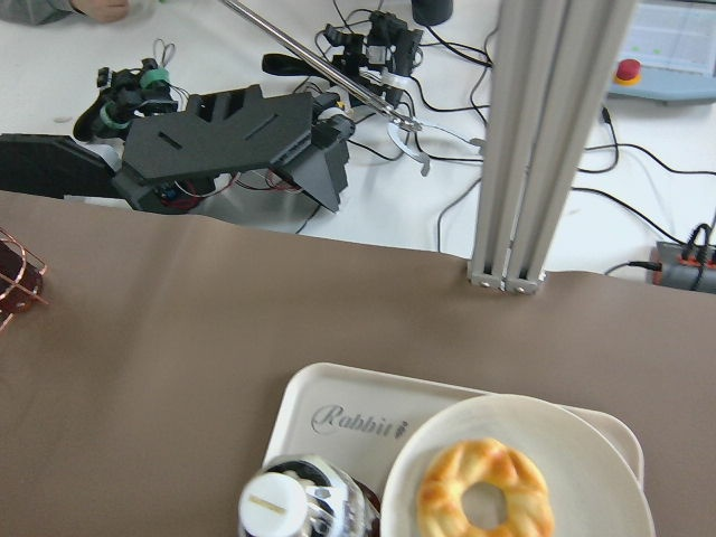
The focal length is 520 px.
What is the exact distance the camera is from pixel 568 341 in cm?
47.2

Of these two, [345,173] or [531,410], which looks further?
[345,173]

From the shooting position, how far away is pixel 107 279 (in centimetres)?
59.0

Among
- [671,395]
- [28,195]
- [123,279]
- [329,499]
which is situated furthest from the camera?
[28,195]

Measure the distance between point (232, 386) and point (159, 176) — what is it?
27.7 cm

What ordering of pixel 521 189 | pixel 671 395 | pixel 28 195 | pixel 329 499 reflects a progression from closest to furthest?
pixel 329 499 < pixel 521 189 < pixel 671 395 < pixel 28 195

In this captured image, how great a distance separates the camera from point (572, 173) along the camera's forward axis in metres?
0.344

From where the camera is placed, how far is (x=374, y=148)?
2.486 ft

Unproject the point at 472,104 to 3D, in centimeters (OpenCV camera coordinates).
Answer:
(16.9, -24.2, 77.0)

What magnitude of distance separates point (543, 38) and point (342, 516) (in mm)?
304

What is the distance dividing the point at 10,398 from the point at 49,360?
5.2 centimetres

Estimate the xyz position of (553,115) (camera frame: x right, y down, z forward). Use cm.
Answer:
(11.5, -8.9, 30.6)

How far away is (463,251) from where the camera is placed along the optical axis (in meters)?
0.651

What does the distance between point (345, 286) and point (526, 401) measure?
208mm

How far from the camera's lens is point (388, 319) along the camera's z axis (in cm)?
51.2

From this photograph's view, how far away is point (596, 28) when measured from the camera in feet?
0.832

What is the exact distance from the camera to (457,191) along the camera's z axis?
2.289 feet

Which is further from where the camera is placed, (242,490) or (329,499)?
(242,490)

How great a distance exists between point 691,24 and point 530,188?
0.587 metres

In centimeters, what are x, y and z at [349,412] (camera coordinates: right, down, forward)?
(-0.9, 13.3, 47.3)

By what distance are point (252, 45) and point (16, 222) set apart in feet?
1.617

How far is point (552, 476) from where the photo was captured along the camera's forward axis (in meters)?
0.418
